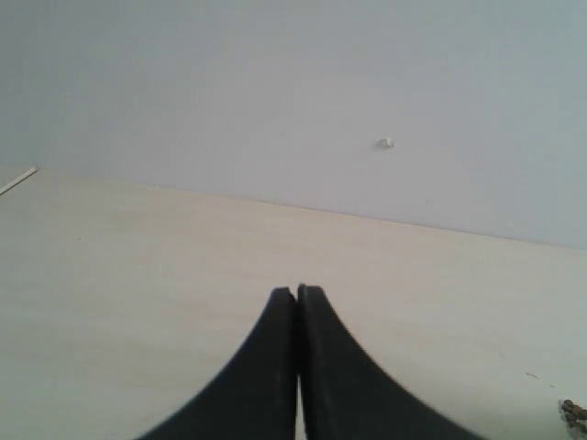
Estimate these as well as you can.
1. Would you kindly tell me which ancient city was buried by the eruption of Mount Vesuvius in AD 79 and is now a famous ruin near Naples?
The city was Pompeii.
2. How much distance separates the camera from the plain grey wall seen at [228, 82]? Write numbers in words.
sixty-two centimetres
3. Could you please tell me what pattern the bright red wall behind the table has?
The wall is plain grey, not red.
4. For this image, determine the depth of the pale wooden table seen at [138, 275]. Write numbers in words.
fifty centimetres
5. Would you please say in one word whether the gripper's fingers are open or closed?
Closed
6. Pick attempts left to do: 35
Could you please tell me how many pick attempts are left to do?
There are 35 pick attempts left to do.
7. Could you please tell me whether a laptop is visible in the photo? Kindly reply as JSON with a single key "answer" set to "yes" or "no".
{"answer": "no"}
